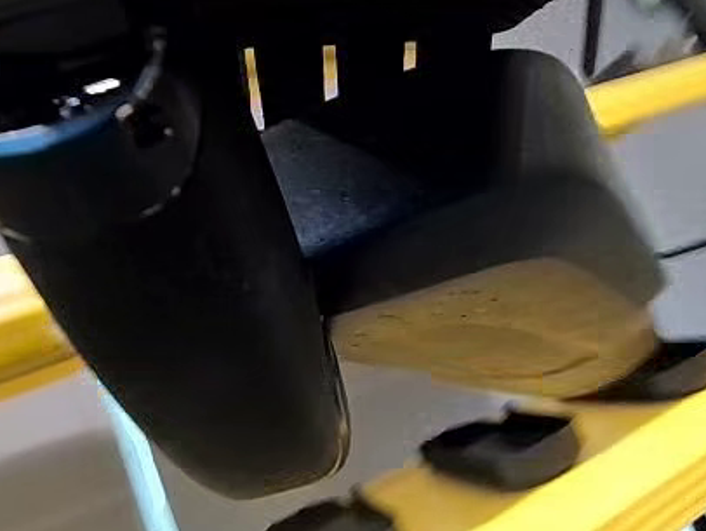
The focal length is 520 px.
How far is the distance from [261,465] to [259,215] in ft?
0.140

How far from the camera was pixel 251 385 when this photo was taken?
78mm

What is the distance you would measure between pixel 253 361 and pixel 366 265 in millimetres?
23

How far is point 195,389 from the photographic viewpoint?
0.247 ft

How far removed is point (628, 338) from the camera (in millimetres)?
146

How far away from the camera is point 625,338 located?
144 millimetres

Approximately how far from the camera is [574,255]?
0.326ft

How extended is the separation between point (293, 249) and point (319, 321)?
0.55 inches

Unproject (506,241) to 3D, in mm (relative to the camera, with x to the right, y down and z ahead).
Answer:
(25, -4, 88)

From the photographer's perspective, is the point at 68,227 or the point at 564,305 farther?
the point at 564,305

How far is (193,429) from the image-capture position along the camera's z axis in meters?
0.080

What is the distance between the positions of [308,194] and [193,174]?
0.032 meters

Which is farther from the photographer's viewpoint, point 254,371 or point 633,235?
point 633,235

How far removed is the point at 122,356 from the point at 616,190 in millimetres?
90

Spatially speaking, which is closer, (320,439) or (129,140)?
(129,140)

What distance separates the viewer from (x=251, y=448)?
0.084m

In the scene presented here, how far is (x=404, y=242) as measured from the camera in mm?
84

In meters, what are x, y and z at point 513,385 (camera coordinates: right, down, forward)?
(0.043, 0.032, 0.150)

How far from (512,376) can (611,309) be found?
0.031 m

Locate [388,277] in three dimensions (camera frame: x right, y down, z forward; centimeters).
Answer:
(0.6, 0.2, 8.5)

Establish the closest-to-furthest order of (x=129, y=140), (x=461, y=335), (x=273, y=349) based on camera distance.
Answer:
1. (x=129, y=140)
2. (x=273, y=349)
3. (x=461, y=335)

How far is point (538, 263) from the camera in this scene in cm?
9.4

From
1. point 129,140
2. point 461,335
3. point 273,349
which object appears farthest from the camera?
point 461,335
